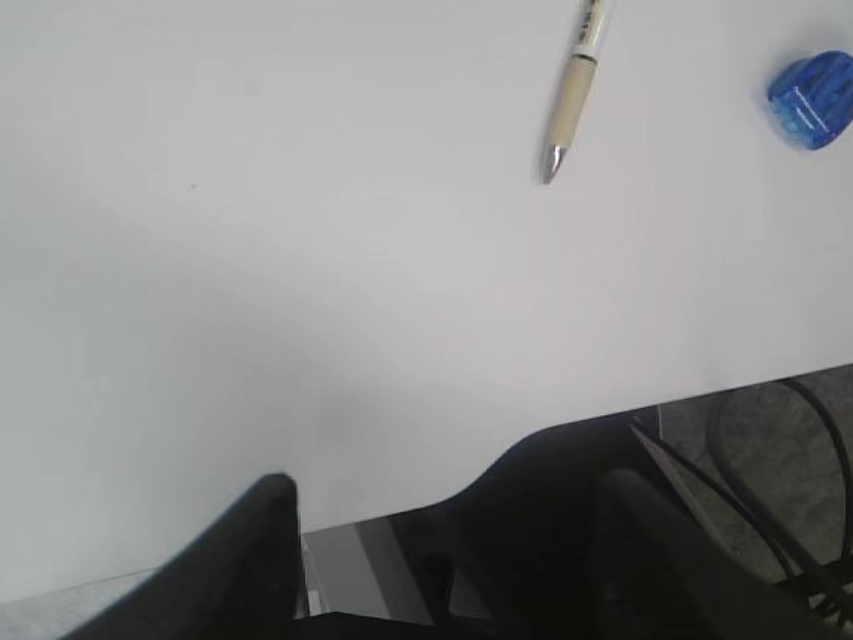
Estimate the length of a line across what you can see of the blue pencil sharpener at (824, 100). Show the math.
Actual span ≈ 3.7 cm
Edges: (796, 63), (844, 127)
Apparent span = √((844 - 796)² + (127 - 63)²) = 80 px
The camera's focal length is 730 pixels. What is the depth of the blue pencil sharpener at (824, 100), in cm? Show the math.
Depth = focal length × actual span / apparent span = 730 × 3.7 / 80 = 33.8 cm
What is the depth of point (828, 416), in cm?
122.9
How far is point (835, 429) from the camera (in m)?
1.23
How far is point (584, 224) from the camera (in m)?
0.33
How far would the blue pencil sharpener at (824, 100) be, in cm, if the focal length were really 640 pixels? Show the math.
Depth = focal length × actual span / apparent span = 640 × 3.7 / 80 = 29.6 cm
